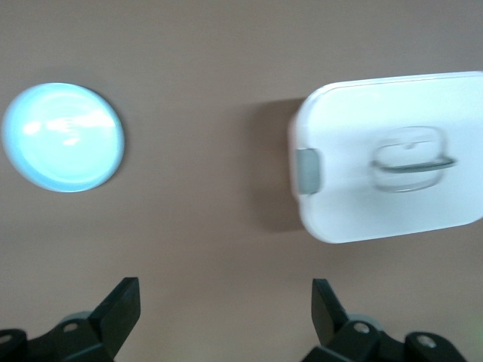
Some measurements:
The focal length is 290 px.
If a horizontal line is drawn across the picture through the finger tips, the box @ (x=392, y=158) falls above it.
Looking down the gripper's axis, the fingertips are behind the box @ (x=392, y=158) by 10.7 in.
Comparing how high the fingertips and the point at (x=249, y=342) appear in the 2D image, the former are higher.
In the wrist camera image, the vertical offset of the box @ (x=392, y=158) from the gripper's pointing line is 3.0 in up.
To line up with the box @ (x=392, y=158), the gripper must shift right.
